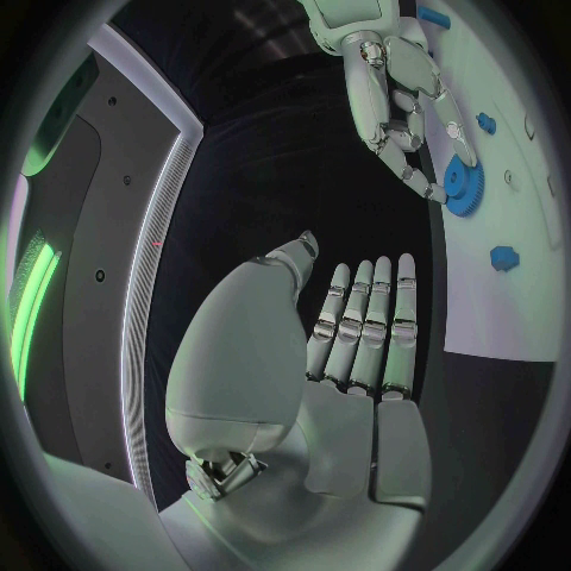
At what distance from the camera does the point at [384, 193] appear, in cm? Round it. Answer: Close to 55 cm.
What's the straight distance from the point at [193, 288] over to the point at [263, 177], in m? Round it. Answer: Around 0.65 m.
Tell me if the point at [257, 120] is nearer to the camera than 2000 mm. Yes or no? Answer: Yes.
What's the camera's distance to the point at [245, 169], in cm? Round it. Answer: The depth is 87 cm.
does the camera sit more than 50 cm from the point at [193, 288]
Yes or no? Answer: Yes.
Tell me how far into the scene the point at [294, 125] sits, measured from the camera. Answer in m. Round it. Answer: Estimated at 0.81 m.
